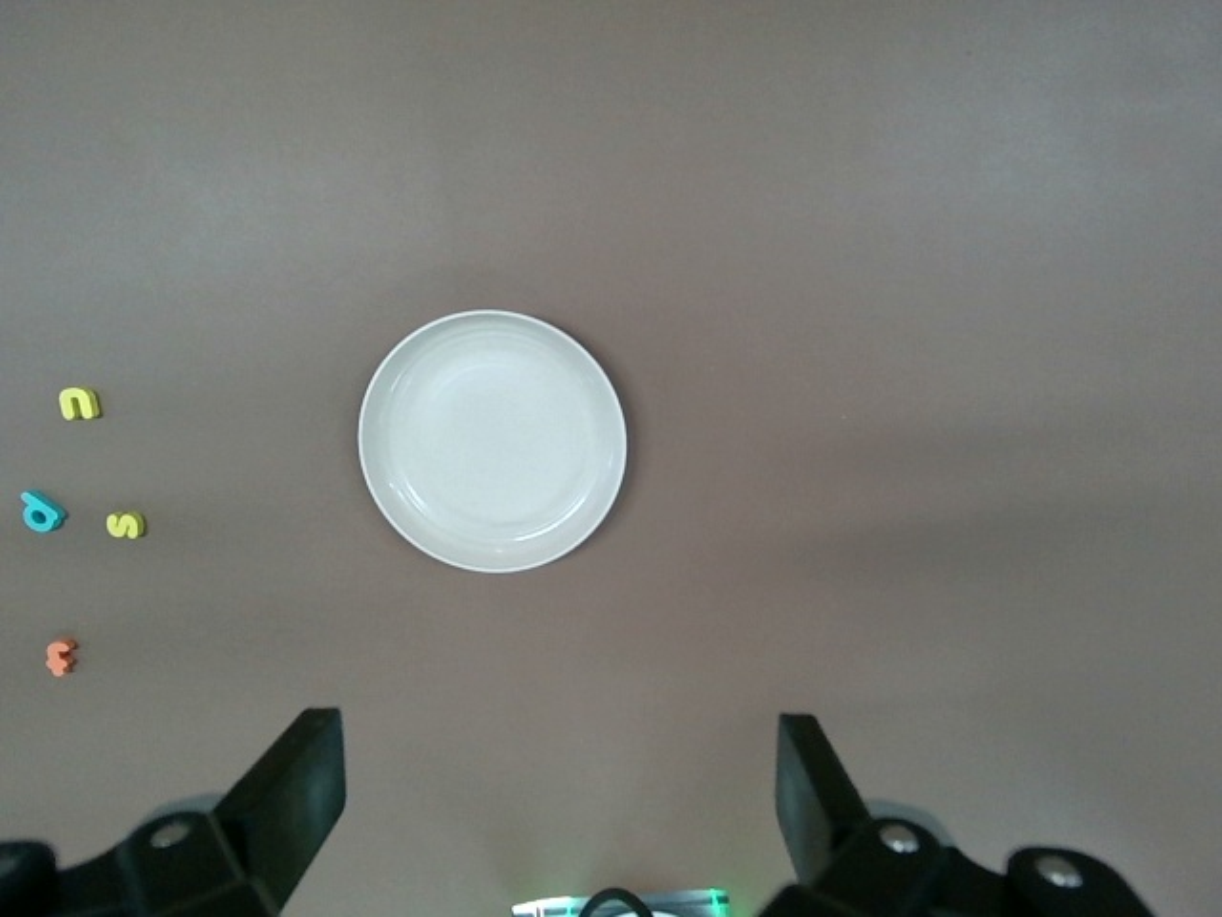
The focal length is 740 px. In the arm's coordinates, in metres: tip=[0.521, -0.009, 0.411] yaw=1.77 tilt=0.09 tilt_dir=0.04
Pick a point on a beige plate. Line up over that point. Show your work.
Beige plate: pixel (493, 442)
Where the gripper would land: (603, 434)
Offset right in the image ≈ -0.084 m
Offset up in the image ≈ -0.007 m
Image right, in the arm's axes = (cos(yaw), sin(yaw)) = (cos(1.77), sin(1.77)) = (-0.198, 0.980)
Image up, in the arm's axes = (-sin(yaw), cos(yaw)) = (-0.980, -0.198)
Move = offset right × image right + offset up × image up = -0.084 × (-0.198, 0.980) + (-0.007) × (-0.980, -0.198) = (0.023, -0.081) m
Target = tip + move = (0.521, -0.009) + (0.023, -0.081) = (0.544, -0.090) m
Distance to move = √(0.023² + (-0.081)²) = 0.084 m
Already lined up (within 0.02 m)? 0.084 ≥ 0.02, so no
